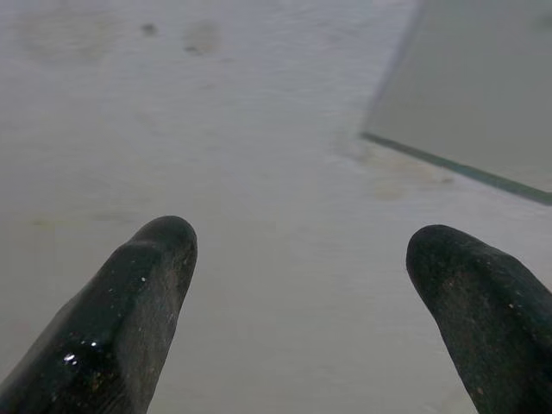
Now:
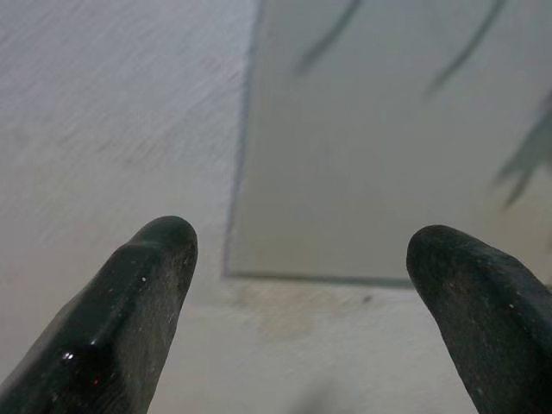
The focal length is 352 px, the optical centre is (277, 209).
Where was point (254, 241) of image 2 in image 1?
[377, 127]
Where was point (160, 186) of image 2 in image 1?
[333, 74]
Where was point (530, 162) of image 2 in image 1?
out of view
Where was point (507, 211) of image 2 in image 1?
out of view
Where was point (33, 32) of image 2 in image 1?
out of view
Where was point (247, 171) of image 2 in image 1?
[390, 76]
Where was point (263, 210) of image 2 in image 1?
[390, 105]
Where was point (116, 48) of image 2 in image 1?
out of view
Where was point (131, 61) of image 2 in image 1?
out of view
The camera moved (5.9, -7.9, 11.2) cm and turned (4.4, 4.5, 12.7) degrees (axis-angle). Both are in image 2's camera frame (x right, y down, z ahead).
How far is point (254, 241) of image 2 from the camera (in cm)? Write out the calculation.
Match in image 1: (377, 127)
Lens distortion: small
Without the rotation = (377, 127) rotated by (-4.4, -4.5, -12.7) degrees = (330, 140)
Disparity in y = 140 - 241 = -101 px
Pixels from centre = 140 - 209 = -69 px
Depth = (focal length · move down - pixels from centre · move ahead) / disparity = (352 · (-7.9) - (-69) · 11.2) / (-101) = (-2780.8 - (-772.8)) / (-101) = -2008 / (-101) = 19.9 cm
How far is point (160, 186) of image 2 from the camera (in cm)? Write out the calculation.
Match in image 1: (333, 74)
Lens distortion: small
Without the rotation = (333, 74) rotated by (-4.4, -4.5, -12.7) degrees = (277, 99)
Disparity in x = 277 - 160 = 117 px
Pixels from centre = 277 - 277 = 0 px
Depth = (focal length · move right - pixels from centre · move ahead) / disparity = (352 · 5.9 - 0 · 11.2) / 117 = (2076.8 - 0) / 117 = 2076.8 / 117 = 17.8 cm
